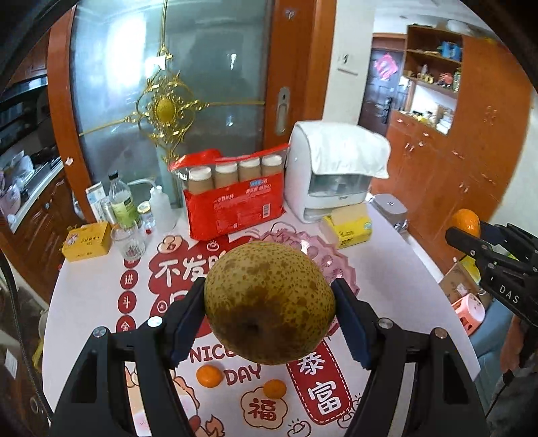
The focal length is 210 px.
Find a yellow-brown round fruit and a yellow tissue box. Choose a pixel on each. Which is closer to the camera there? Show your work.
Yellow-brown round fruit: at (269, 301), depth ≈ 7.9 cm
Yellow tissue box: at (348, 226), depth ≈ 54.2 cm
Compare the depths: 7.9 < 54.2
Closer to the camera: yellow-brown round fruit
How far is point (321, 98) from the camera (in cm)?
52.9
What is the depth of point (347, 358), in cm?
33.0
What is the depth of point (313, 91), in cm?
50.6
